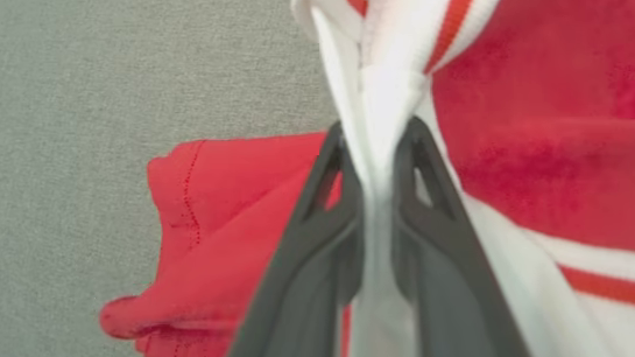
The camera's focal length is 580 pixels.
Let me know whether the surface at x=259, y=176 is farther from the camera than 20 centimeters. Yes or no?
Yes.
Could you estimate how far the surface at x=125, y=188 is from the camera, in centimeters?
35.9
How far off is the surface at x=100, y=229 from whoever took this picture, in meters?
0.365
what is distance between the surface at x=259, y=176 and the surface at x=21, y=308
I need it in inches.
8.7
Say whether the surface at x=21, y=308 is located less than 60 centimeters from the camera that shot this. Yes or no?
Yes.
